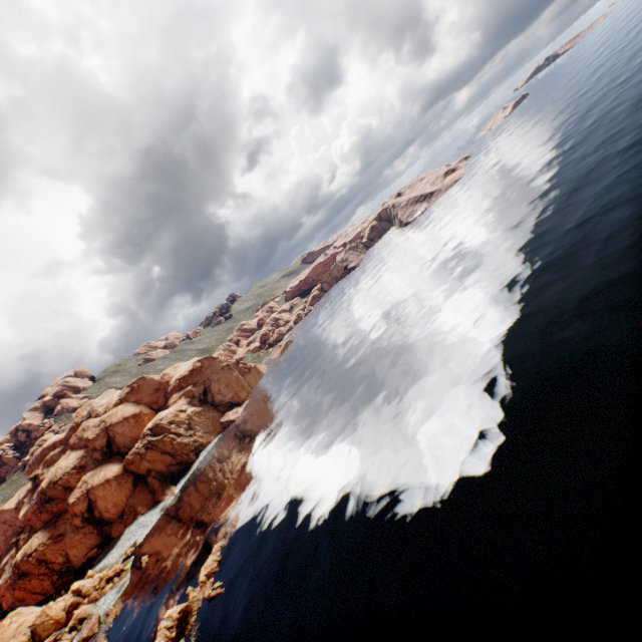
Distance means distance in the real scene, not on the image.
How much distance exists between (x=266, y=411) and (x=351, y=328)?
95.1 feet

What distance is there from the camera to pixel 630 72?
2958 inches

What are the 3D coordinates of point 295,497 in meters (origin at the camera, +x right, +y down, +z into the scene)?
(-3.30, 22.74, 41.47)

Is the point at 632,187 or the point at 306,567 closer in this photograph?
the point at 306,567

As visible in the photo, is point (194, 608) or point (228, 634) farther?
point (194, 608)

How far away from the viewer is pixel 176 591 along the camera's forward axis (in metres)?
44.9

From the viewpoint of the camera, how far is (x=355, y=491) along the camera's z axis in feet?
113

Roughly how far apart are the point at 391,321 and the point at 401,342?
36.4 ft

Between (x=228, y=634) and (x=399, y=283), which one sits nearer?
(x=228, y=634)

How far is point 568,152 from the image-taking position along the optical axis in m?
64.7

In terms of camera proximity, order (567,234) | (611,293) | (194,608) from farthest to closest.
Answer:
1. (567,234)
2. (194,608)
3. (611,293)

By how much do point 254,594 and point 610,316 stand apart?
4354 cm

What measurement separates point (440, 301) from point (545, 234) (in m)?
17.3

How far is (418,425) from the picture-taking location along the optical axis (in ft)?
115

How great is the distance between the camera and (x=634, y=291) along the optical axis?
92.5 feet

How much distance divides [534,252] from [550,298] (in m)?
13.0

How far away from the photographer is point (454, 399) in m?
34.0

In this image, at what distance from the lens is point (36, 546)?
7856 centimetres

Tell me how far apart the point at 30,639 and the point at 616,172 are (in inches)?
4630

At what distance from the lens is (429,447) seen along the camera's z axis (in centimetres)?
3141

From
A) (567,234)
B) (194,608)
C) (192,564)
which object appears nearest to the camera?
(194,608)

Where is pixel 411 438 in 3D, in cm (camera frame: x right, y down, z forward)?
(965, 1253, 3412)

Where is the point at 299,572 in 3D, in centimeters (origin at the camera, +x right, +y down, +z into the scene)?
(-210, 2452, 3133)
